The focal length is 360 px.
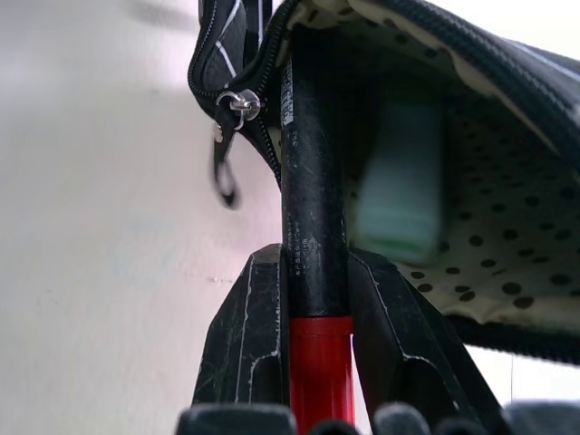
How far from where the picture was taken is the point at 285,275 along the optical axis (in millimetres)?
90

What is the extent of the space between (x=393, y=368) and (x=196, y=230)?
149 mm

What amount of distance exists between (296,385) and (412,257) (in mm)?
55

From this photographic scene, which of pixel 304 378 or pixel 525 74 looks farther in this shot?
pixel 304 378

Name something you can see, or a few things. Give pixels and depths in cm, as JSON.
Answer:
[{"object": "red marker", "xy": [312, 273], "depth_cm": 9.3}]

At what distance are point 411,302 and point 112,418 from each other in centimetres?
15.5

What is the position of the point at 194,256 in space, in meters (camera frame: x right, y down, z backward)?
(-0.048, 0.021, -0.190)

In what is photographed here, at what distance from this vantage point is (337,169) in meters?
0.104

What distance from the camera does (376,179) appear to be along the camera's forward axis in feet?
0.394

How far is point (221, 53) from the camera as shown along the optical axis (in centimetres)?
12.2

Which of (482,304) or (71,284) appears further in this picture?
(71,284)

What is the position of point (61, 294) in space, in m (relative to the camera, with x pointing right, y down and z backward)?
(-0.103, 0.035, -0.163)

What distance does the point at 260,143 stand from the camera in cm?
12.0

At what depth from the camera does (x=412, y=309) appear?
0.069 metres

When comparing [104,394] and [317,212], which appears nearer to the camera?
[317,212]

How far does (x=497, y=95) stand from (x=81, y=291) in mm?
178

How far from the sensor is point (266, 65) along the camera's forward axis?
0.352 feet

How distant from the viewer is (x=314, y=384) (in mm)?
85
